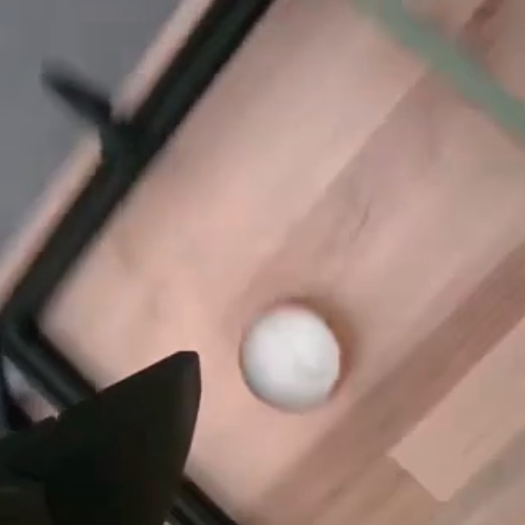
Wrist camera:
Please find the distance between the white tealight located at (291, 355) and the gripper's fingertips. In cm, please. Leave out the unit.
17.5
